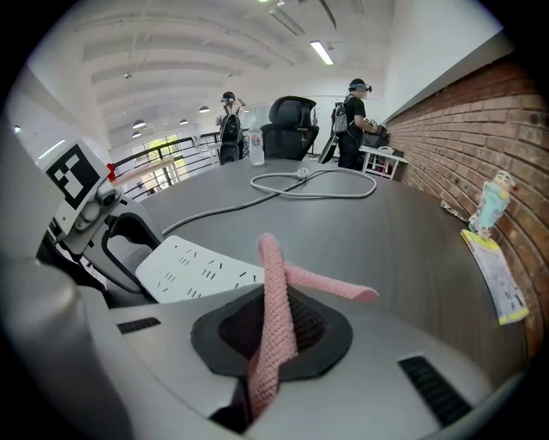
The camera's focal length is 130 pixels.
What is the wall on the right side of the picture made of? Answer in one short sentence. It is a wall of reddish-brown bricks.
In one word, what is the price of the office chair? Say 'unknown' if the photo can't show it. Unknown
the power strip located at (201, 268) further than 7 cm from cam
Return a boolean. true
What's the range from the camera to the spot at pixel (180, 266)? Reply in plain English. Its depth is about 12.9 cm.
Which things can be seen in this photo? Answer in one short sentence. A dark table with a power strip, a cable, a bottle, a pink strip of fabric and a small figurine is in view, with an office chair and two people behind it.
